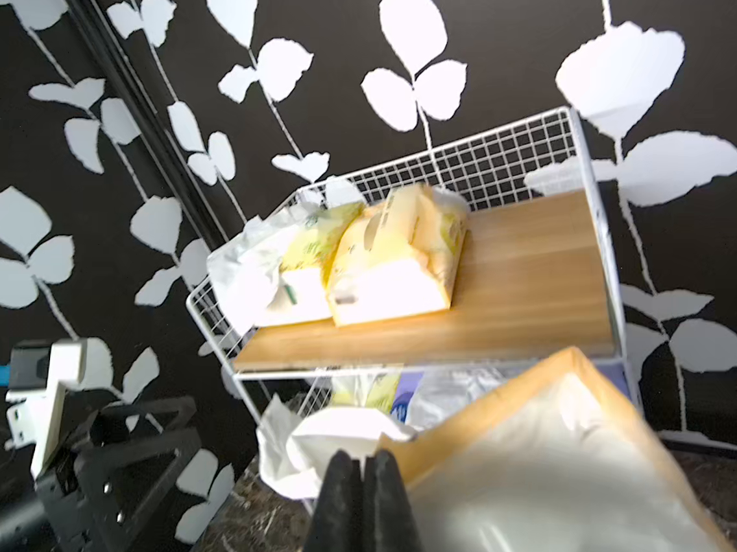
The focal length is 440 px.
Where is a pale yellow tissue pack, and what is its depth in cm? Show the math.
Location: (398, 254)
Opposite edges: (384, 318), (412, 185)
Span in pixels = sqrt((412 - 384)**2 + (318 - 185)**2) = 136 px
True span ~ 10.5 cm
Distance = focal length * true span / span in pixels = 440 * 10.5 / 136 = 34.0 cm
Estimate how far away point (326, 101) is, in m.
0.611
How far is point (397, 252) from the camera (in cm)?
31.1
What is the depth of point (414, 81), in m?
0.533
